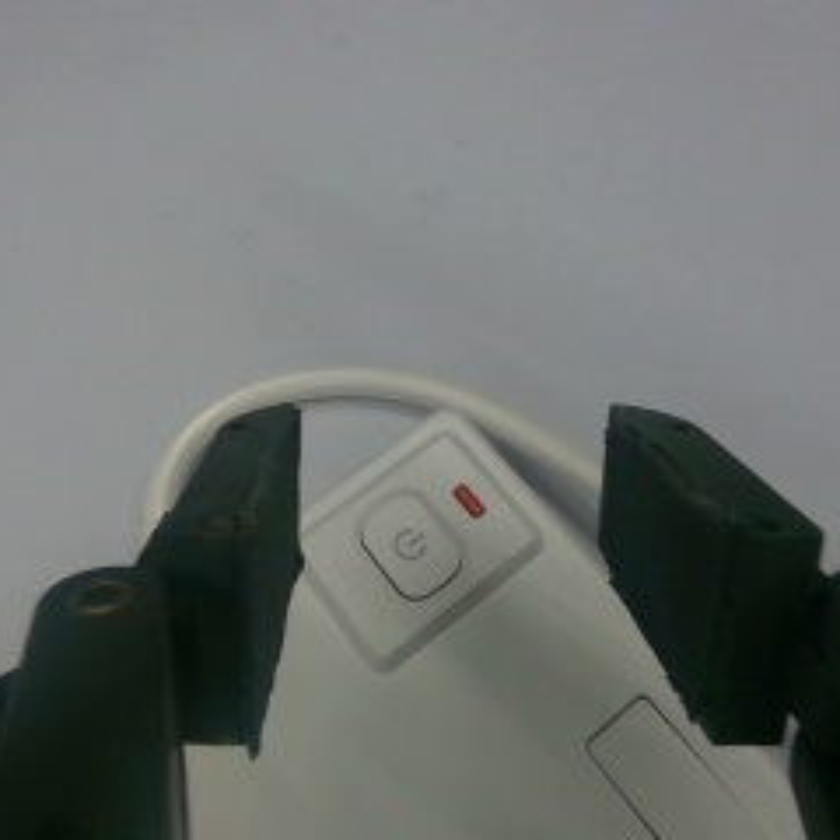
Side to side, the width of the square power button seen at <407, 540> is about 12 millimeters.
The longest side of the square power button seen at <407, 540> is approximately 19 millimeters.
By my estimate, the square power button seen at <407, 540> is 136 millimeters from the camera.
